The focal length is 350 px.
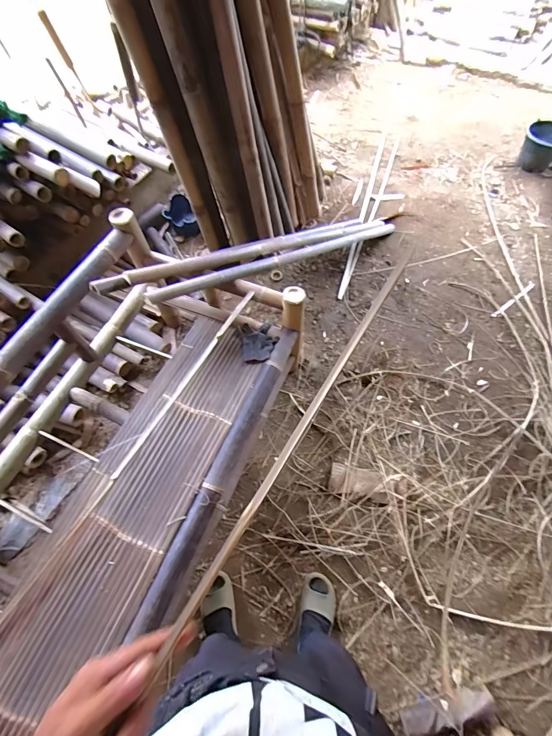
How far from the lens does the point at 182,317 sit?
168.9cm

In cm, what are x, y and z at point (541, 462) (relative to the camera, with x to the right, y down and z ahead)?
(101.9, 36.2, 134.2)

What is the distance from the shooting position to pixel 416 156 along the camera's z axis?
230.2 centimetres

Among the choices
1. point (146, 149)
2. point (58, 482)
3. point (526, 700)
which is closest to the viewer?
point (526, 700)

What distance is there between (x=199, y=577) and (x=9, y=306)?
125.3 cm

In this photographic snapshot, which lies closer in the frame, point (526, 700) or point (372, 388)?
point (526, 700)

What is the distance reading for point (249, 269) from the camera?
51.07 inches

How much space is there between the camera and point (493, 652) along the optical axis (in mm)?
1114

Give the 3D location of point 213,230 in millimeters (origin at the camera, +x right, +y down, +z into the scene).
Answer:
(-312, -685, 1745)

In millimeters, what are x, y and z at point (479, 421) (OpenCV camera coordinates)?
(858, 227, 1477)

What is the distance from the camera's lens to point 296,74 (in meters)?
1.474

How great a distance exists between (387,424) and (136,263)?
1.186 m

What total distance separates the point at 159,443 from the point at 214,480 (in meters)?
0.215

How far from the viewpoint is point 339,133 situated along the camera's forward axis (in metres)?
2.442

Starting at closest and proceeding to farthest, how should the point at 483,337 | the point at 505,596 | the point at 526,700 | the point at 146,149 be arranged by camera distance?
the point at 526,700 < the point at 505,596 < the point at 483,337 < the point at 146,149

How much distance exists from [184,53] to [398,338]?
4.505 ft

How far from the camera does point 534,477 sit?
1.319m

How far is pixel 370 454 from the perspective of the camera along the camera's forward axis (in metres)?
1.386

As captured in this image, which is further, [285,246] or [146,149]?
[146,149]

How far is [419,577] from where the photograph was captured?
1208 mm

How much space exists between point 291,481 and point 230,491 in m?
0.274

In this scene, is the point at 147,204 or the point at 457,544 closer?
the point at 457,544

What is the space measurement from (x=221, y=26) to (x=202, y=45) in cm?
9.1
